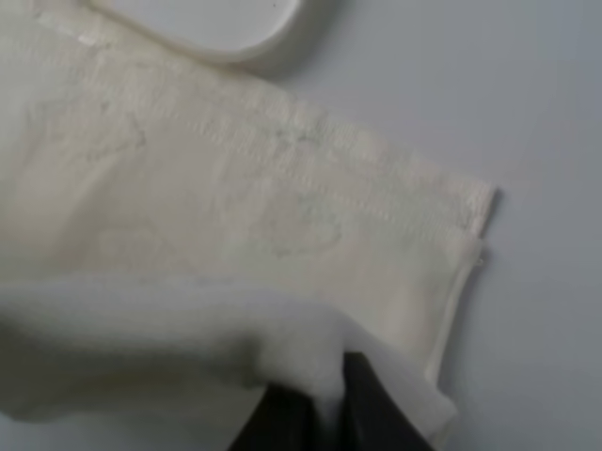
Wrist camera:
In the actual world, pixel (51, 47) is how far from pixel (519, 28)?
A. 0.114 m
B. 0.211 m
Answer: B.
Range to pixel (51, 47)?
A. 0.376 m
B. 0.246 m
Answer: B.
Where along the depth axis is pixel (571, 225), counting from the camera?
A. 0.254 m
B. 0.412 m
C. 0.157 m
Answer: A.
